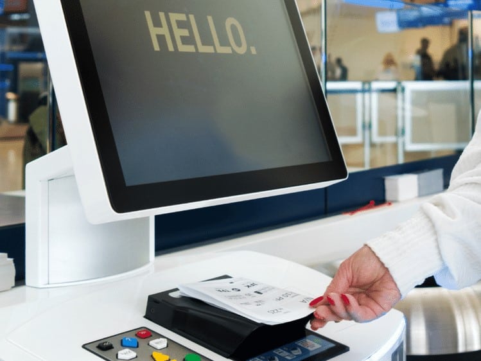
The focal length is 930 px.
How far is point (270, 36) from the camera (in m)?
1.390
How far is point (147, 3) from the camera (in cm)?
123.7
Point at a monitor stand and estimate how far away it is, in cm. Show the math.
Location: (74, 233)
Endpoints: (25, 188), (130, 274)
Size in pixels = sqrt((130 - 25)^2 + (274 - 188)^2) = 136 px
Actual size ≈ 20.3 cm
Distance = focal length * actual size / size in pixels = 930 * 20.3 / 136 = 138.8 cm
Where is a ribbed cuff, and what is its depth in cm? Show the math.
Location: (409, 252)
Endpoints: (401, 297), (419, 211)
Size in pixels = sqrt((419 - 401)^2 + (297 - 211)^2) = 88 px
Actual size ≈ 11.4 cm
Distance = focal length * actual size / size in pixels = 930 * 11.4 / 88 = 120.5 cm
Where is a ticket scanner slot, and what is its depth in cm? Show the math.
Location: (235, 331)
Endpoints: (146, 309), (347, 350)
Size in pixels = sqrt((347 - 146)^2 + (350 - 309)^2) = 205 px
Actual size ≈ 25.0 cm
Distance = focal length * actual size / size in pixels = 930 * 25.0 / 205 = 113.4 cm
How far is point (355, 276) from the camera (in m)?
1.240
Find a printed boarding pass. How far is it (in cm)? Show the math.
Location: (250, 299)
Endpoints: (178, 286), (312, 311)
Size in pixels = sqrt((312 - 178)^2 + (311 - 286)^2) = 136 px
Actual size ≈ 17.0 cm
Distance = focal length * actual size / size in pixels = 930 * 17.0 / 136 = 116.2 cm
